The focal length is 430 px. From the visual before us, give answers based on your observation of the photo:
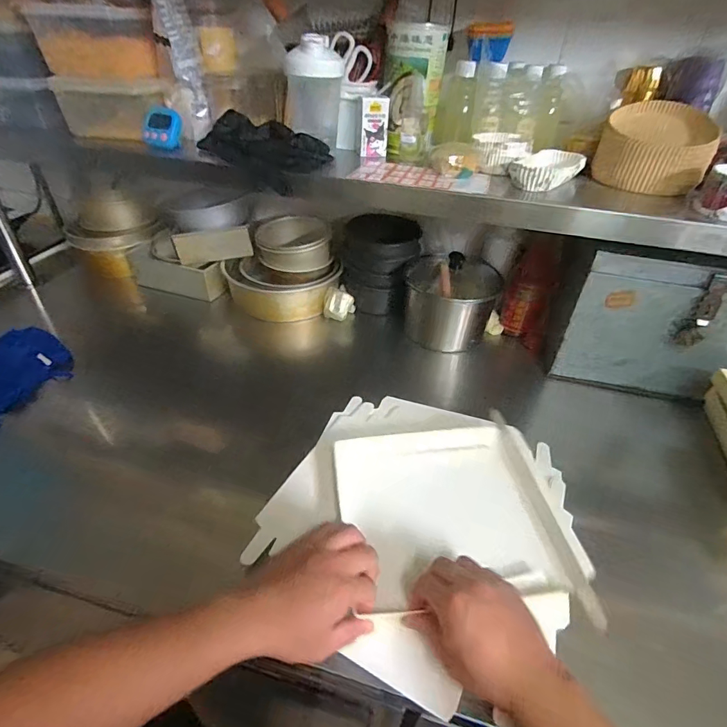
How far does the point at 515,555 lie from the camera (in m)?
0.511

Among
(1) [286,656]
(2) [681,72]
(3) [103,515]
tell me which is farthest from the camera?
(3) [103,515]

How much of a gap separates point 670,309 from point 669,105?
12.47 inches

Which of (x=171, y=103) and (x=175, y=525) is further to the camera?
(x=175, y=525)

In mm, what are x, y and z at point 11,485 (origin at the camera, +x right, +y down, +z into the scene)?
(-931, 322, 1135)

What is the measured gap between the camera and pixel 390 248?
906 mm

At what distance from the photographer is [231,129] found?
69.8cm

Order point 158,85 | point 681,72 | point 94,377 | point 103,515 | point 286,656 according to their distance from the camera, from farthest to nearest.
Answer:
1. point 103,515
2. point 94,377
3. point 158,85
4. point 681,72
5. point 286,656

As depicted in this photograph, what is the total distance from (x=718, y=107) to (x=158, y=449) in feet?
5.189

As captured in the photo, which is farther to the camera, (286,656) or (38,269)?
(38,269)

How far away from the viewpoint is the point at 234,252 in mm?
994

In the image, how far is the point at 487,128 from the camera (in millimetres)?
723

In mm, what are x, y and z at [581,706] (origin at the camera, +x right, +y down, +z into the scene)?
(162, 256, 319)

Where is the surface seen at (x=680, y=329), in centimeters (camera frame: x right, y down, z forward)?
(49.7, -5.4, 67.2)

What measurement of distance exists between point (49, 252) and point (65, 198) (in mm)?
149

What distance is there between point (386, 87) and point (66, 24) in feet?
1.662

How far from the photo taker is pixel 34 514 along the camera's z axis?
3.950 feet

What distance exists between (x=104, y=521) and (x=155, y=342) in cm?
61.1

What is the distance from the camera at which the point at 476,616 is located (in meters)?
0.374

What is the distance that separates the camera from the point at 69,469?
1254mm

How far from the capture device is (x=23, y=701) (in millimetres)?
309

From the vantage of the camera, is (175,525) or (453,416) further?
(175,525)

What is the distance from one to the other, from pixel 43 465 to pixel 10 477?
0.080 m
